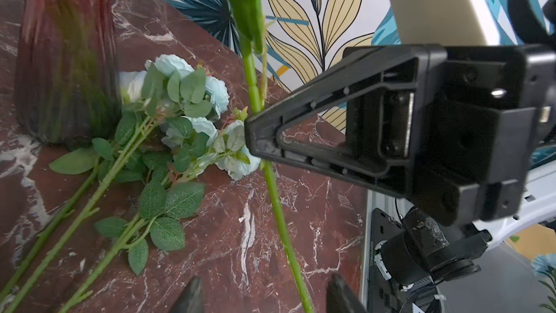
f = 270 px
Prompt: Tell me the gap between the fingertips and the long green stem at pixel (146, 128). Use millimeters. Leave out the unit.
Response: 282

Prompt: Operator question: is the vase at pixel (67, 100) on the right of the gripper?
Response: No.

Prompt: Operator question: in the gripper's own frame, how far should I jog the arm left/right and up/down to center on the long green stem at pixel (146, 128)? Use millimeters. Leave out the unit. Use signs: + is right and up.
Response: (-148, -54)

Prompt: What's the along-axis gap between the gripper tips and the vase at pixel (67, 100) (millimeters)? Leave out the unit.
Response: 195

